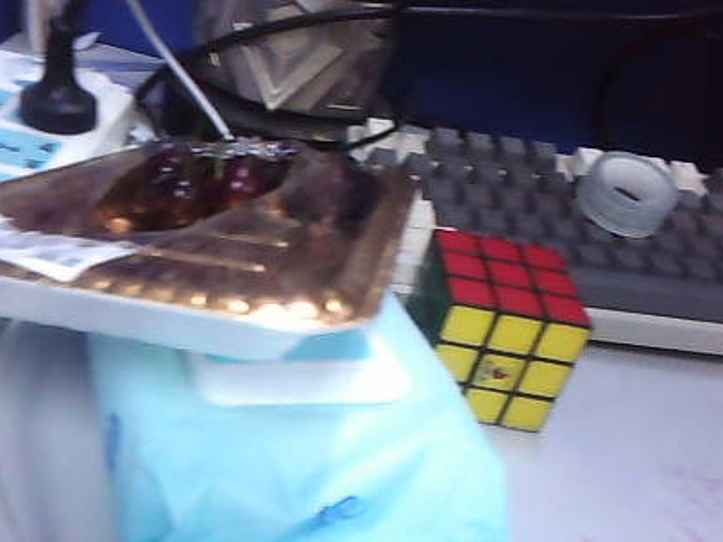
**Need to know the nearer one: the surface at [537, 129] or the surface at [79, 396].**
surface at [79, 396]

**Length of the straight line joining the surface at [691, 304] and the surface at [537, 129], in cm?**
22.8

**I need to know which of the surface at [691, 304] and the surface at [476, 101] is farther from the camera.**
surface at [476, 101]

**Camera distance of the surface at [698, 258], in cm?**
43.4

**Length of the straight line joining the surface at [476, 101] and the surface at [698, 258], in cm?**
21.4

